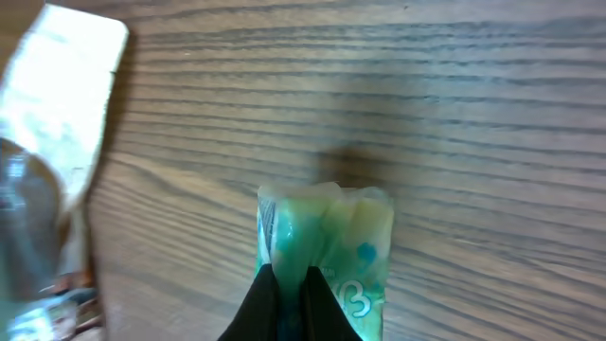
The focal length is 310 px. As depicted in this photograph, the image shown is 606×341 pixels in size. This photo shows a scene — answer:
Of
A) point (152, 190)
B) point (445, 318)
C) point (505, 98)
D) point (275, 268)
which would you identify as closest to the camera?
point (275, 268)

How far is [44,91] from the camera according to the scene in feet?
0.493

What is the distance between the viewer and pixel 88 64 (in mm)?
155

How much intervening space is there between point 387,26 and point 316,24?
1.28 inches

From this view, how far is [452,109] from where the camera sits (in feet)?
0.443

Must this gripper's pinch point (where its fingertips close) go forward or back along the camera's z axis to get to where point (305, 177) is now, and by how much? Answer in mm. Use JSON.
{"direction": "forward", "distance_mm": 62}

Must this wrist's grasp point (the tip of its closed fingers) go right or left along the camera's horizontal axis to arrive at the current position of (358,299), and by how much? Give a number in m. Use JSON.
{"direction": "right", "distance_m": 0.019}

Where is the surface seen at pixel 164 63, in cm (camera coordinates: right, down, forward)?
(-7.5, -5.8, 16.8)

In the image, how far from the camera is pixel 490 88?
0.130 meters

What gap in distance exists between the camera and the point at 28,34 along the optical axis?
0.154m

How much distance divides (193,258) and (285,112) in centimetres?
10.3

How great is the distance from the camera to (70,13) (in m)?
0.159

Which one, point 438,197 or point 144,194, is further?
point 144,194

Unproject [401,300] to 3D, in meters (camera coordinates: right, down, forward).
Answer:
(0.051, 0.066, 0.154)

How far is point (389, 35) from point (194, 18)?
0.099 metres

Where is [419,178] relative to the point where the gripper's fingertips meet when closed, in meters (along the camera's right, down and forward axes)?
(0.056, -0.030, 0.048)

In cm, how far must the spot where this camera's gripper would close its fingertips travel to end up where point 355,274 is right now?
1.8

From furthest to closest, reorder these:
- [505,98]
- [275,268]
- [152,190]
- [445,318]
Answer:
[152,190], [445,318], [505,98], [275,268]

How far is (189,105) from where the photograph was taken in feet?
0.550

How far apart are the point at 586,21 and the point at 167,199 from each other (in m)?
0.213

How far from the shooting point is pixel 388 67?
0.456 feet

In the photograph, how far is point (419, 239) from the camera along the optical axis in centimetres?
14.7

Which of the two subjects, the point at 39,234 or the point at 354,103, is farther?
the point at 39,234

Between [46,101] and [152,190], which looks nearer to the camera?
[46,101]

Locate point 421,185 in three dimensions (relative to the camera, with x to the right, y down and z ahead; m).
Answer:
(0.057, 0.008, 0.143)

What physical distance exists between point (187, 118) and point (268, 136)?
0.048 m

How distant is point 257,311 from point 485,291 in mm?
126
